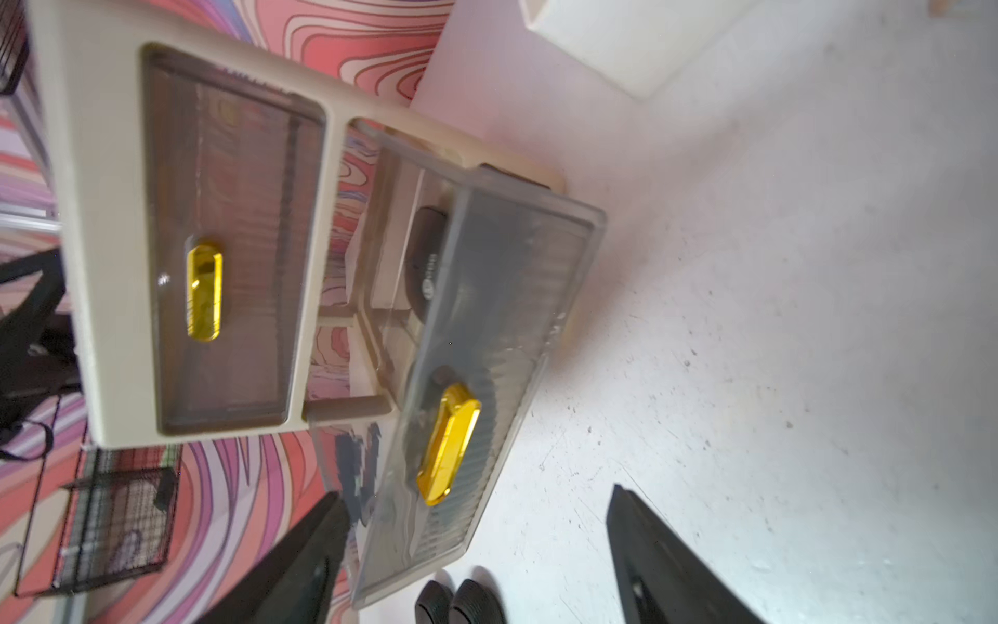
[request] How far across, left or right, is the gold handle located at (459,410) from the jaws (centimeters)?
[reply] left 1.1 cm
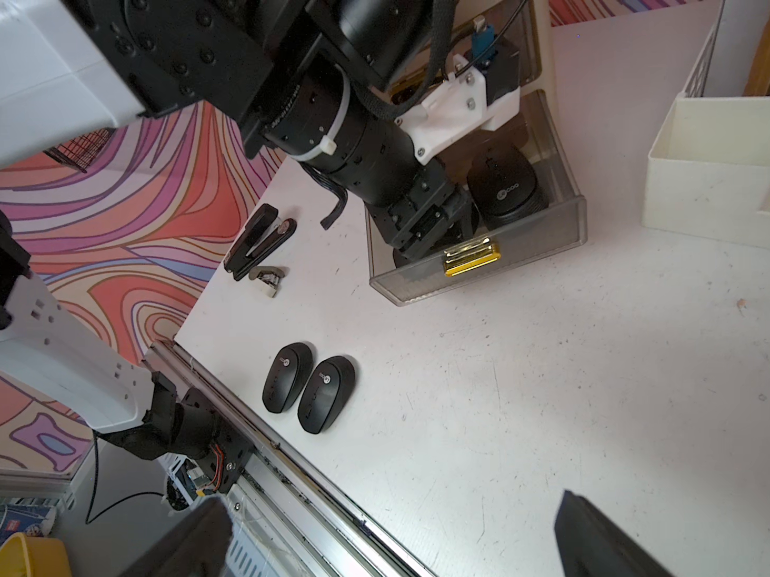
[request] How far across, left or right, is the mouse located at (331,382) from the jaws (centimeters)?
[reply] left 8.5 cm
